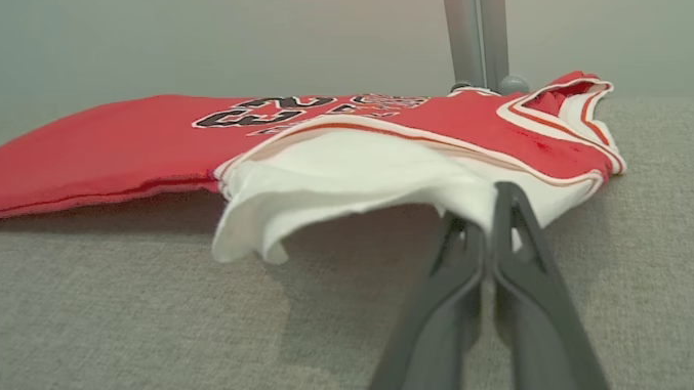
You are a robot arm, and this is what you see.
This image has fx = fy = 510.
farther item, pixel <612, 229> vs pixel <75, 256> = pixel <75, 256>
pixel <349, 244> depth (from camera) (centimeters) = 24.4
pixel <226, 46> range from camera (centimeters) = 75.5
